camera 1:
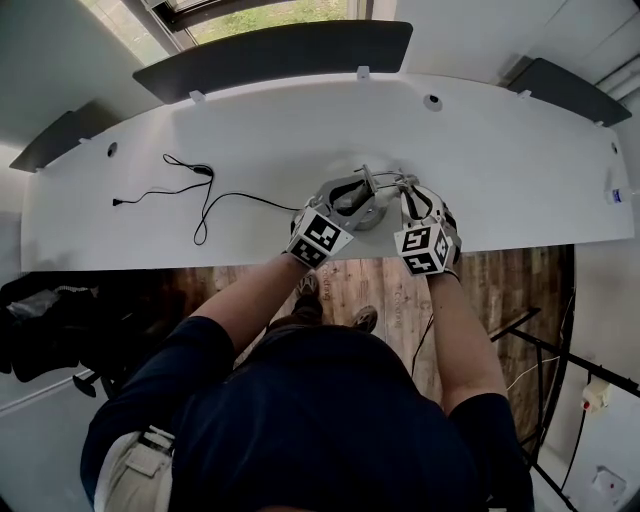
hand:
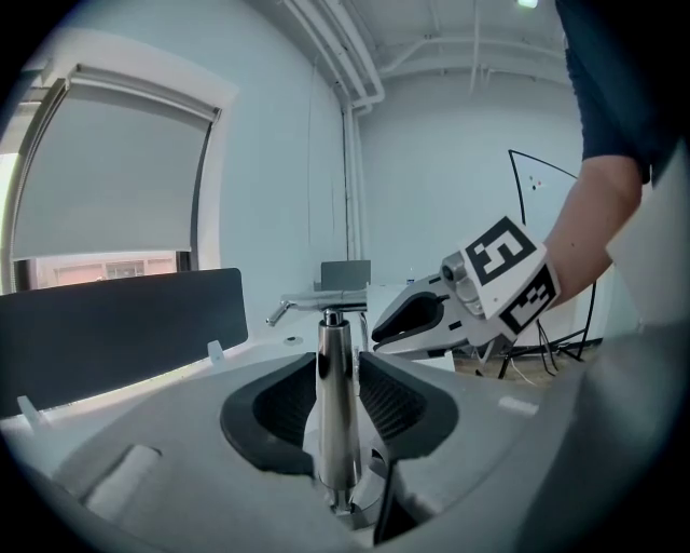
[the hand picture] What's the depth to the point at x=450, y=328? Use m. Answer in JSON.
{"estimate_m": 0.135}
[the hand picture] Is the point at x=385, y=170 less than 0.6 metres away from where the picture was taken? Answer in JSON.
{"estimate": false}
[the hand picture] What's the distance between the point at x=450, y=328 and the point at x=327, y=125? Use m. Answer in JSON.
{"estimate_m": 1.571}
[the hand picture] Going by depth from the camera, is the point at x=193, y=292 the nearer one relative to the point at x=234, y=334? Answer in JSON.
{"estimate": true}
